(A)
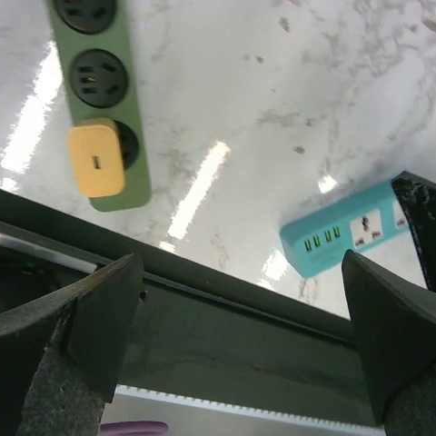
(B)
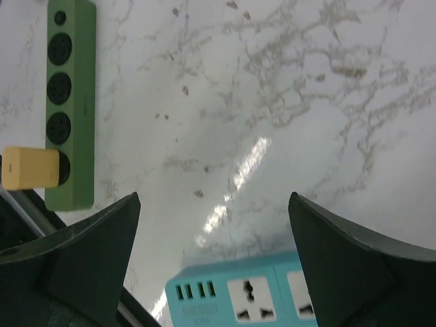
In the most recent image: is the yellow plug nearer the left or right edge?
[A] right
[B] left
B
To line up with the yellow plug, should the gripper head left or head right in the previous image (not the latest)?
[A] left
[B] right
A
